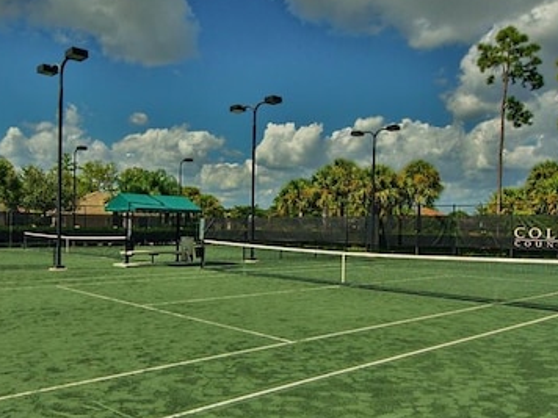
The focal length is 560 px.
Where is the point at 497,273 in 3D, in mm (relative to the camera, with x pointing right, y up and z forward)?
(9035, -2700, 24436)

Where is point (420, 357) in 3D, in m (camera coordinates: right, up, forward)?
(1.97, -2.11, 8.13)

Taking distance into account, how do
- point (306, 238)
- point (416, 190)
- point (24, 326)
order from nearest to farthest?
point (24, 326) < point (306, 238) < point (416, 190)

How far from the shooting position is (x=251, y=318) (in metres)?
11.0

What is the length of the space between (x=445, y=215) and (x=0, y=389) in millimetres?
26559

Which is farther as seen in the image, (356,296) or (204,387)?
(356,296)

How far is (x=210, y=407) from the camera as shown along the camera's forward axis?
5.57 m

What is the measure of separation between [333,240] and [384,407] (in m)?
26.3

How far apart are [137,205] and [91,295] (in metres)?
33.1

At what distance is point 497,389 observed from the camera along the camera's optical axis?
6.71 metres

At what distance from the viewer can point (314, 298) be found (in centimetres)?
1416

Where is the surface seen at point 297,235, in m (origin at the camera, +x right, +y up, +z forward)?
(0.97, -1.57, 32.81)

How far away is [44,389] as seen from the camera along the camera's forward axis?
5942 millimetres

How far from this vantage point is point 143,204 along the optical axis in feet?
151

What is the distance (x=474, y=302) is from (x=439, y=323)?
357 centimetres

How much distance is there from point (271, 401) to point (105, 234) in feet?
124

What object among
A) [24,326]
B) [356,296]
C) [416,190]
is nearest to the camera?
[24,326]

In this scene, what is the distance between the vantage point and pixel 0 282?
15512mm

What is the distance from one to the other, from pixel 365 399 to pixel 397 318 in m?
5.65

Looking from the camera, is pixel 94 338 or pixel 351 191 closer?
pixel 94 338

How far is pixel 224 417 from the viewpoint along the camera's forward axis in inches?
210

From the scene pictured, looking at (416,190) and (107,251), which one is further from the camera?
(416,190)

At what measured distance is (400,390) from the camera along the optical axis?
646 centimetres
